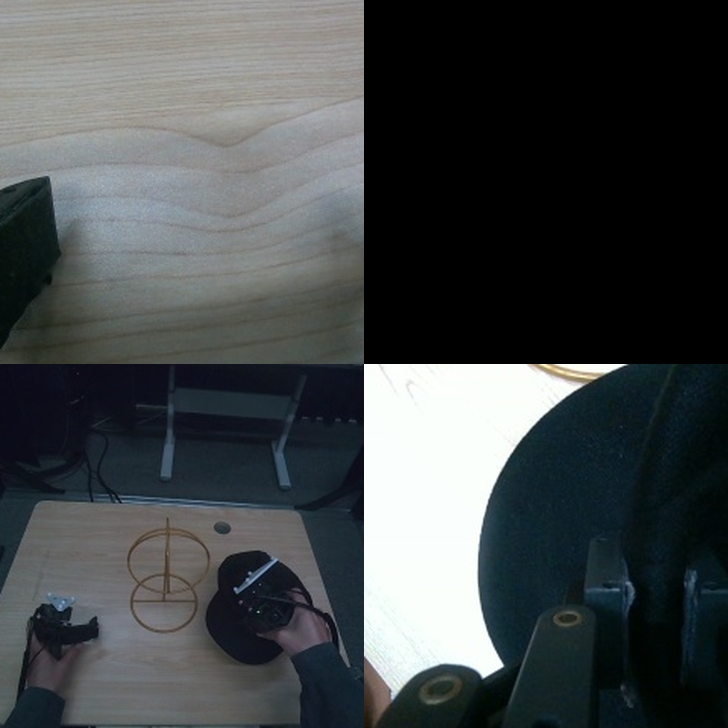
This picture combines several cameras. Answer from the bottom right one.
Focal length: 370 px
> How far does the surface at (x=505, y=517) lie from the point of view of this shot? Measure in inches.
about 6.7 inches
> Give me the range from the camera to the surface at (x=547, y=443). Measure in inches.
about 6.3 inches
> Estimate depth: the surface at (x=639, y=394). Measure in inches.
about 5.5 inches
